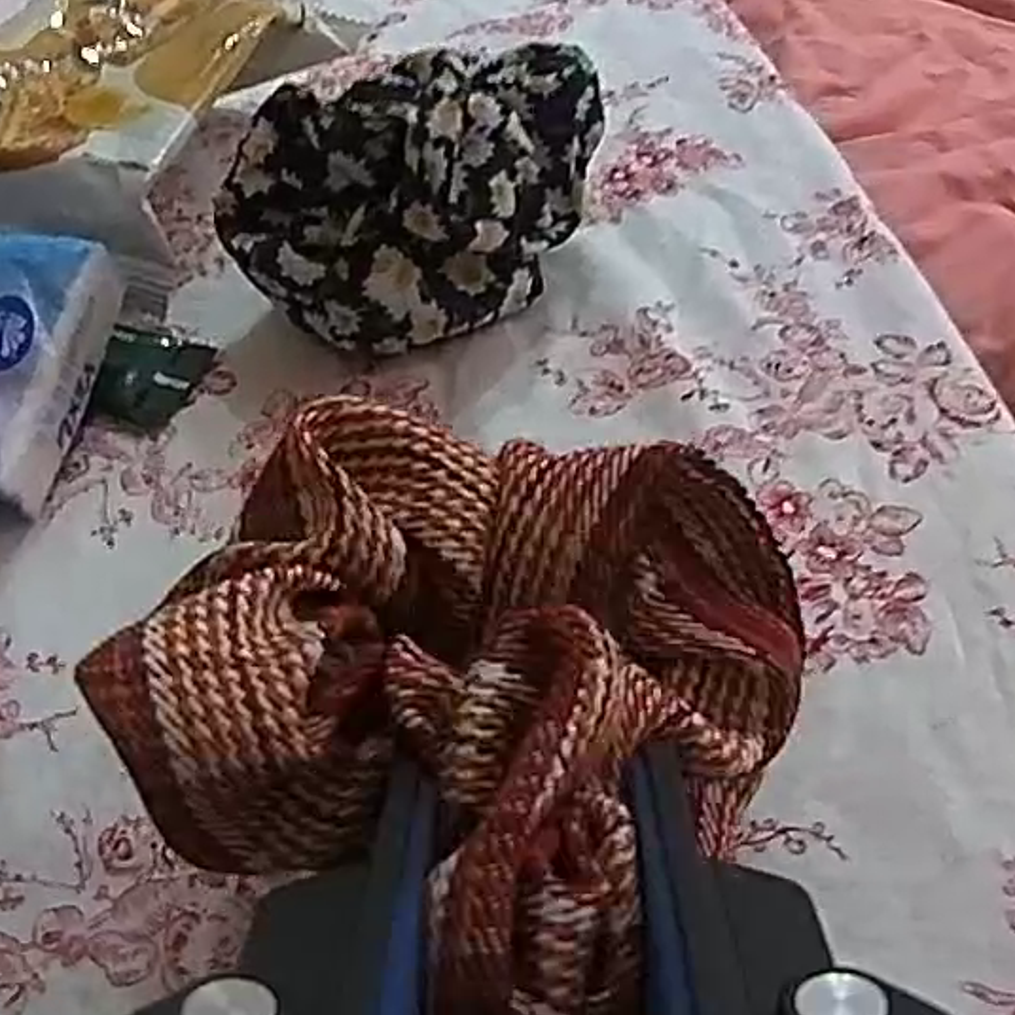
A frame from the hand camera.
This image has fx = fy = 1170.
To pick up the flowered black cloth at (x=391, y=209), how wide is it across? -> Roughly 7.5 centimeters.
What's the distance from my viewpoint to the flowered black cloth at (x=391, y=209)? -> Roughly 21.4 centimeters.
